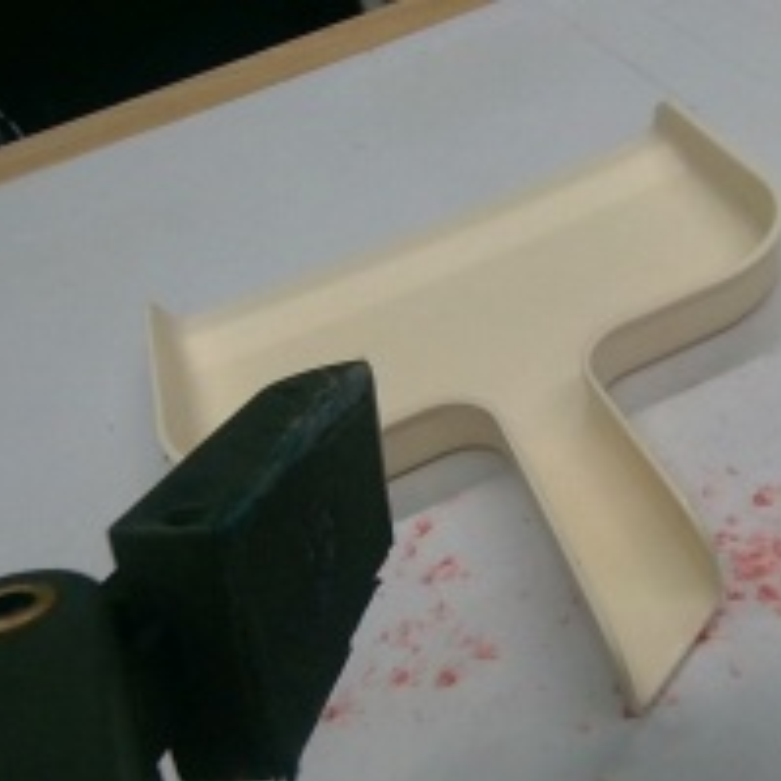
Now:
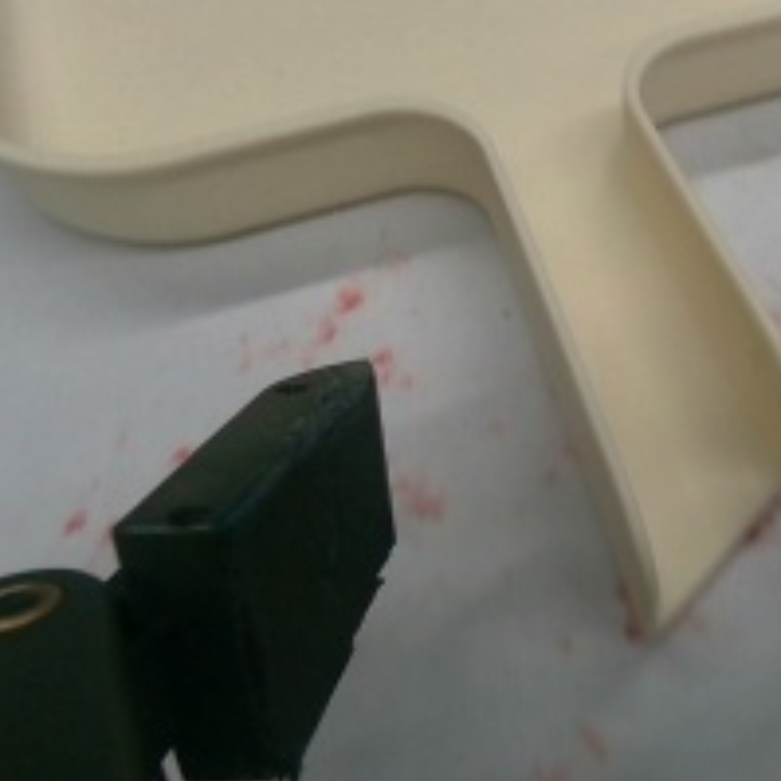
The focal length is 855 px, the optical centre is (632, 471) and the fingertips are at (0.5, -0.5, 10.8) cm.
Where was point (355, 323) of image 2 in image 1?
[428, 542]
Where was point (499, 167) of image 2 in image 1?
[505, 426]
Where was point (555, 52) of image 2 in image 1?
[539, 345]
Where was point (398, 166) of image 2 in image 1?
[448, 436]
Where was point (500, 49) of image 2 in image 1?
[503, 350]
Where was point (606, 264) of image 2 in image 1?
[587, 476]
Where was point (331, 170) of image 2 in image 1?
[403, 446]
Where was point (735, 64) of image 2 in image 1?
[658, 331]
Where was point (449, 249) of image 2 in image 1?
[484, 483]
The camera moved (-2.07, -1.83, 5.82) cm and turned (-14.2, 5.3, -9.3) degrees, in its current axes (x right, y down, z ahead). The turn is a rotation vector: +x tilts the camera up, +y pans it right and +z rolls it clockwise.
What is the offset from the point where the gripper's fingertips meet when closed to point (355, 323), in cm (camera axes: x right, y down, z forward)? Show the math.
In image 1: (428, 542)
Lens distortion: small
Without the rotation = (428, 542) rotated by (14.2, -5.3, 9.3) degrees = (347, 286)
Parallax in y = 286 - 323 = -37 px
Pixels from centre = 286 - 471 = -185 px
Depth = (focal length * move down - pixels from centre * move ahead) / parallax = (855 * (-1.83) - (-185) * 5.82) / (-37) = (-1564.65 - (-1076.7)) / (-37) = -487.95 / (-37) = 13.2 cm
Right of the camera = (x - centre x) * depth / focal length = (355 - 632) * 13.2 / 855 = -4.3 cm
Down from the camera = (y - centre y) * depth / focal length = (323 - 471) * 13.2 / 855 = -2.3 cm
Offset = (right, down, depth) - fingertips = (-4.3, -2.3, 13.2) - (0.5, -0.5, 10.8) = (-4.8, -1.8, 2.4) cm
Between the fingers? no
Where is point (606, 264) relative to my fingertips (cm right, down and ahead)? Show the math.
In image 1: (587, 476)
Lens distortion: small
Without the rotation = (587, 476) rotated by (14.2, -5.3, 9.3) degrees = (522, 245)
Parallax in x = 522 - 606 = -84 px
Pixels from centre = 522 - 632 = -110 px
Depth = (focal length * move right - pixels from centre * move ahead) / parallax = (855 * (-2.07) - (-110) * 5.82) / (-84) = (-1769.85 - (-640.2)) / (-84) = -1129.65 / (-84) = 13.4 cm
Right of the camera = (x - centre x) * depth / focal length = (606 - 632) * 13.4 / 855 = -0.4 cm
Down from the camera = (y - centre y) * depth / focal length = (264 - 471) * 13.4 / 855 = -3.2 cm
Offset = (right, down, depth) - fingertips = (-0.4, -3.2, 13.4) - (0.5, -0.5, 10.8) = (-0.9, -2.7, 2.6) cm
Between the fingers? no
